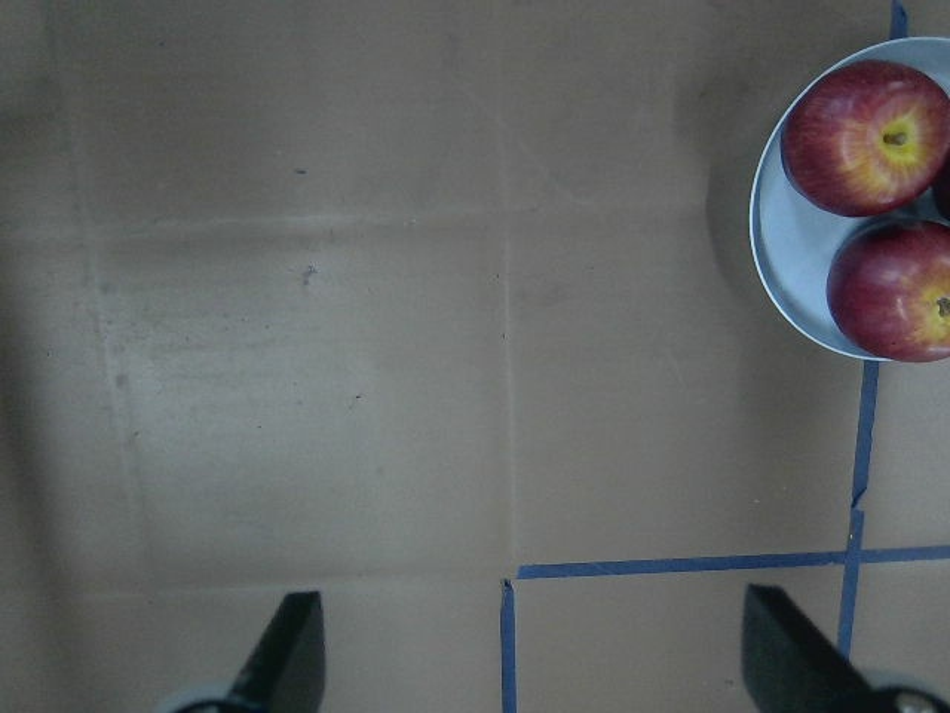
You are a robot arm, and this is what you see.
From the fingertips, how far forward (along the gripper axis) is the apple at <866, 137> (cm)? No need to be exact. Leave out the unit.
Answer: 19
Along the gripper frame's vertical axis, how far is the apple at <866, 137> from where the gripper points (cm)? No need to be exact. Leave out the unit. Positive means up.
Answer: 15
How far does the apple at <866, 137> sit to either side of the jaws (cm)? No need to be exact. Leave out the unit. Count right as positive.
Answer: 17
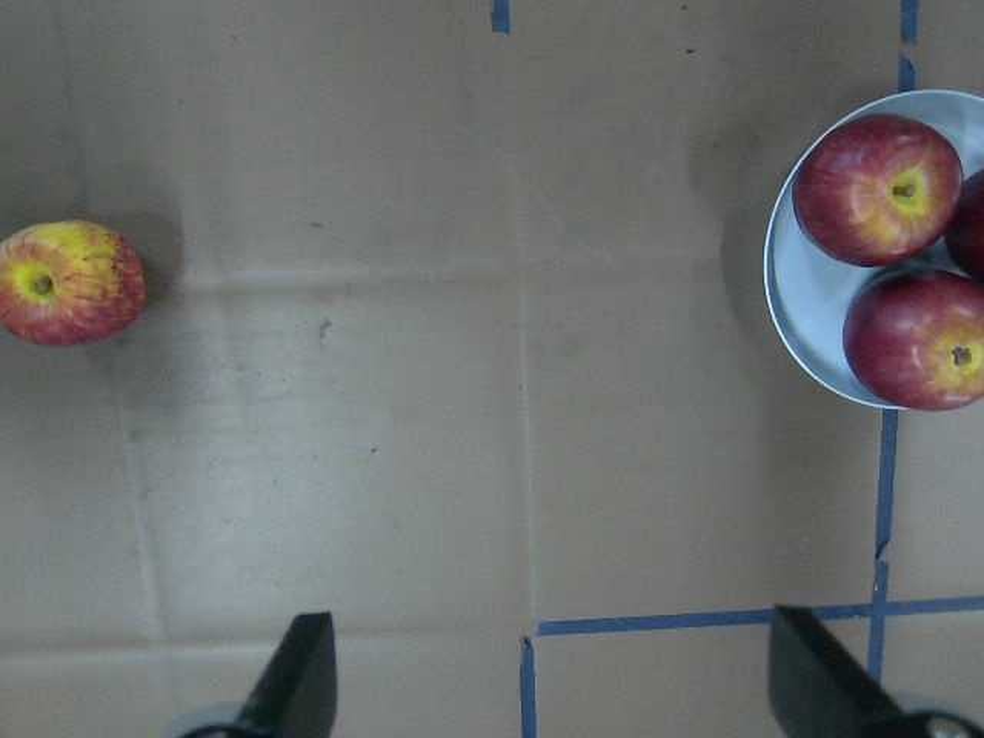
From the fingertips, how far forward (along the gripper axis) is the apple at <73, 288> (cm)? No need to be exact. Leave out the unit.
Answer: 21
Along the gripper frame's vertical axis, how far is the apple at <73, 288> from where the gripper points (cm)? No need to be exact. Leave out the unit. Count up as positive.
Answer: 8
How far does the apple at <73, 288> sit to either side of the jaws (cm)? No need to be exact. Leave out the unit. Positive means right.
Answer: -23
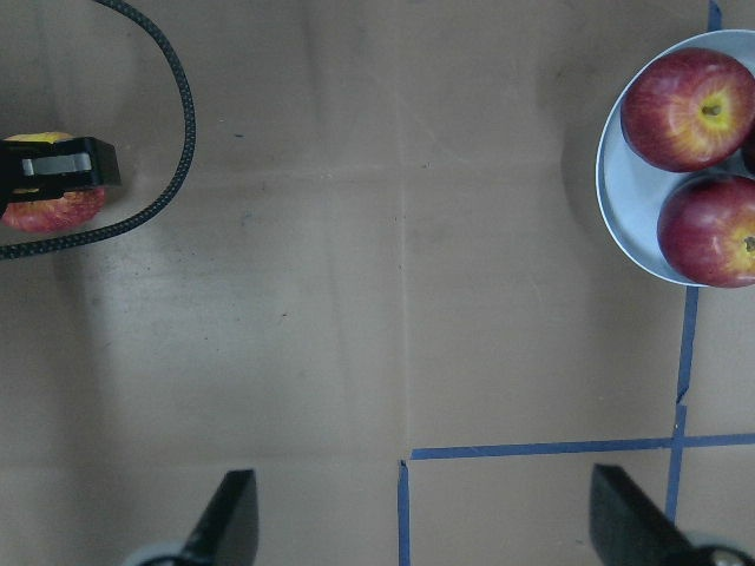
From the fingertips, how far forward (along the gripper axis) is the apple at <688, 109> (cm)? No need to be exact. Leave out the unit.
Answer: 19
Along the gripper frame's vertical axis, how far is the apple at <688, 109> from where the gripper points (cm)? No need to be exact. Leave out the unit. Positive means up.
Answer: 15
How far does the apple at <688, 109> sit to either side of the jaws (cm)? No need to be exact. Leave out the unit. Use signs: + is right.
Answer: 17
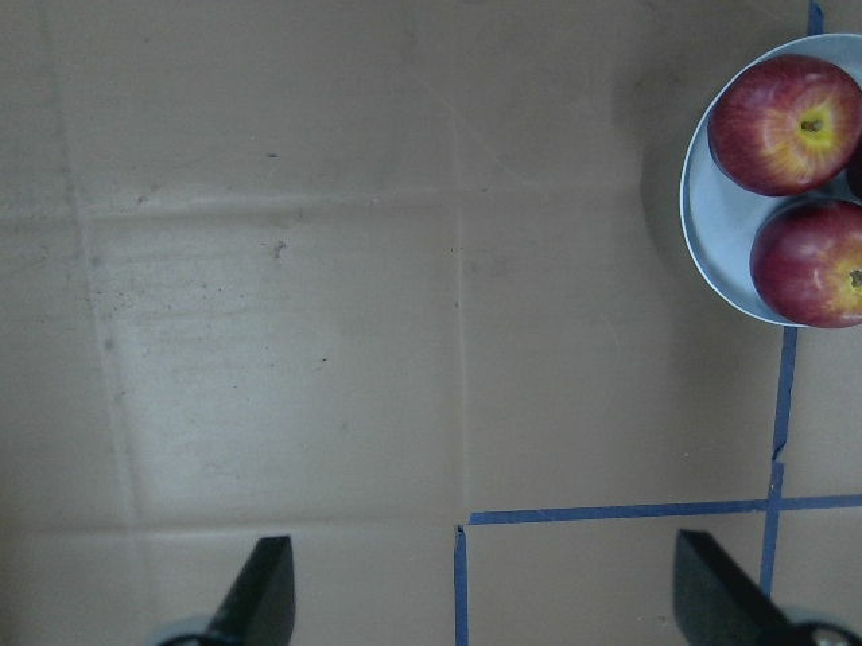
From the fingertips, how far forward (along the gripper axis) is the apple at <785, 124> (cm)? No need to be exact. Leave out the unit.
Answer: 19
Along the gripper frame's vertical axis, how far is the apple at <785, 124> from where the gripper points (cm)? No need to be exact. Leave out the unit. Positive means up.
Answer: 15
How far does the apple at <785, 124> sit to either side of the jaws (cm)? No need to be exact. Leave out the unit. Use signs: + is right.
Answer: 17
